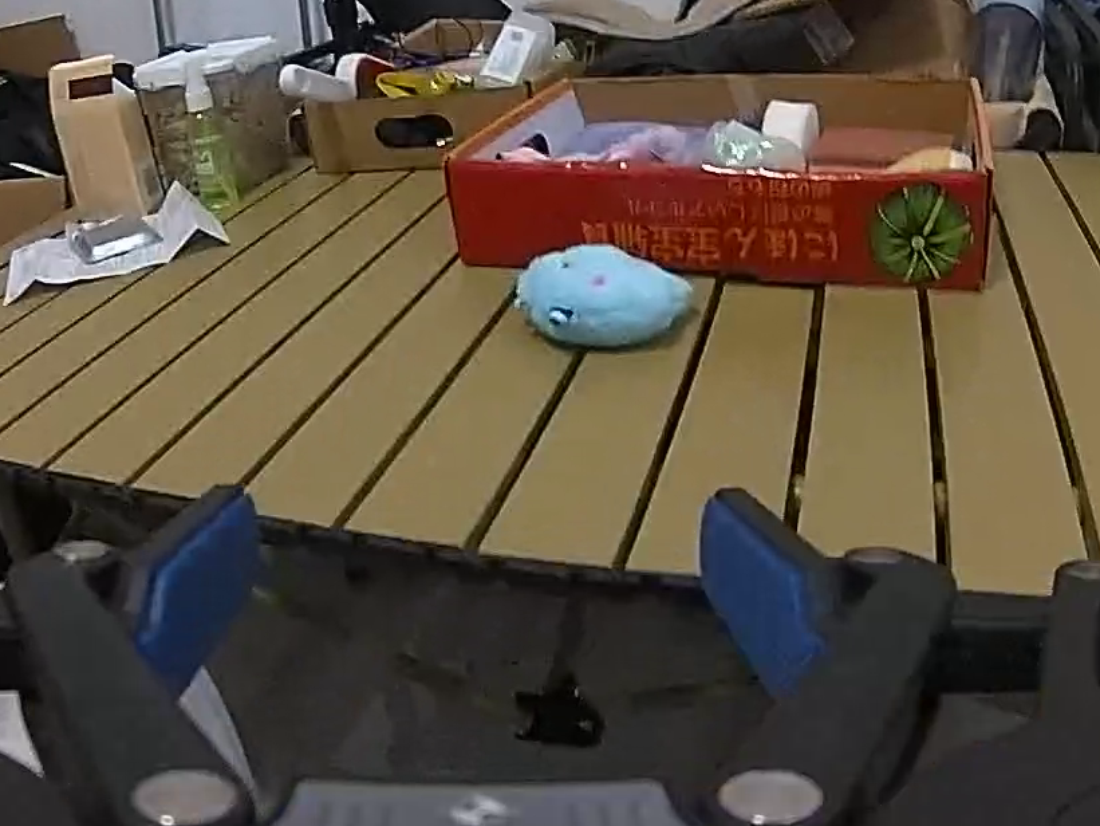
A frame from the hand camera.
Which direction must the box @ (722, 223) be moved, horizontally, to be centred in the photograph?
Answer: left
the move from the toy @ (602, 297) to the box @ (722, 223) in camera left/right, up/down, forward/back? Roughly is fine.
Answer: right: 75 millimetres; up: 40 millimetres; forward: 52 millimetres
